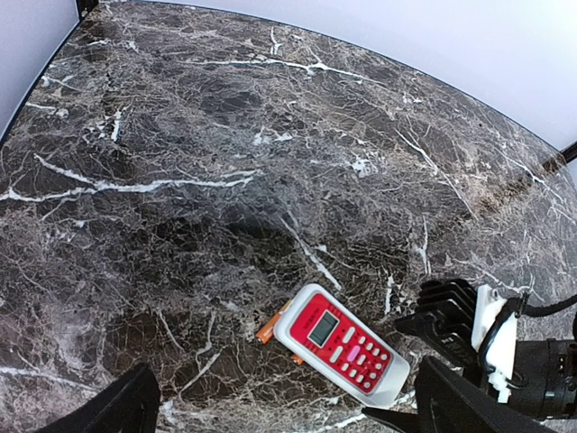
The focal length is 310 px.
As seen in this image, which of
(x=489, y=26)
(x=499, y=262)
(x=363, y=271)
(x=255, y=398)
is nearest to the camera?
(x=255, y=398)

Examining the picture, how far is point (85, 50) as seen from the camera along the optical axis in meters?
0.301

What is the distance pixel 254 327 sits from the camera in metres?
0.242

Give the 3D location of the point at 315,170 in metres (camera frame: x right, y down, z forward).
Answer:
(0.036, -0.048, 0.316)

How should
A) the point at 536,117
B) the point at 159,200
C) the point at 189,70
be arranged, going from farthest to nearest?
the point at 536,117 > the point at 189,70 > the point at 159,200

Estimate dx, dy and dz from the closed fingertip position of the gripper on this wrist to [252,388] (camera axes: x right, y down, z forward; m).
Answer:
(-0.025, 0.083, 0.129)

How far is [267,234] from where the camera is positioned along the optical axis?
0.276 m

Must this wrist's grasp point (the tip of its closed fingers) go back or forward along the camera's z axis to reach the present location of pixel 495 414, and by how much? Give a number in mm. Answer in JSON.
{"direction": "back", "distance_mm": 40}

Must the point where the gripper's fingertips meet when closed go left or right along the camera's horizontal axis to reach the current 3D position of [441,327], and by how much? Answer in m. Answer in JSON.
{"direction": "right", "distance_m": 0.073}

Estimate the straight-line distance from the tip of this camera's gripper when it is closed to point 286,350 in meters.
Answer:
0.159

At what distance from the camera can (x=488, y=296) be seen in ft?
0.427

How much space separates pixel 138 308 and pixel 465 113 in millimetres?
565

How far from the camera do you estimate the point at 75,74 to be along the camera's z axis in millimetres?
285

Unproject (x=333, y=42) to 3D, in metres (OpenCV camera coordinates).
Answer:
(0.081, -0.270, 0.423)

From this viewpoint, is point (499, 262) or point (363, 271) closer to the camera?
point (363, 271)

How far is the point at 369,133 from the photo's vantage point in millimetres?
361

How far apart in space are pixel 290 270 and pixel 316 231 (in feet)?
0.154

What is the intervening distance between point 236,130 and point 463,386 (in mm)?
296

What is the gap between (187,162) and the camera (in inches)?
11.07

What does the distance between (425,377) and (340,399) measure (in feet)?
0.601

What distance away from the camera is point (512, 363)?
13.5cm

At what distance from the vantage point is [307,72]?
376mm

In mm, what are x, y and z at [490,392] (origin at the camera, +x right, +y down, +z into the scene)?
(129, 107, 138)

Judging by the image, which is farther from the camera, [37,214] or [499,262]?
[499,262]

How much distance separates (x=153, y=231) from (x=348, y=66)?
13.70 inches

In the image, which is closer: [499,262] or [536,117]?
[499,262]

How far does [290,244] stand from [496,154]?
1.399ft
